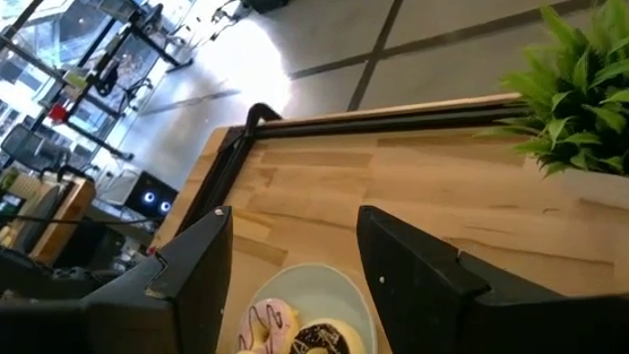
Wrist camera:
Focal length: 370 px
Prompt: Can you tell me how I should move the hand, sideways, vertically and forward or back, to get to the pink donut, in millimetres?
Response: 7 mm to the left, 256 mm down, 221 mm forward

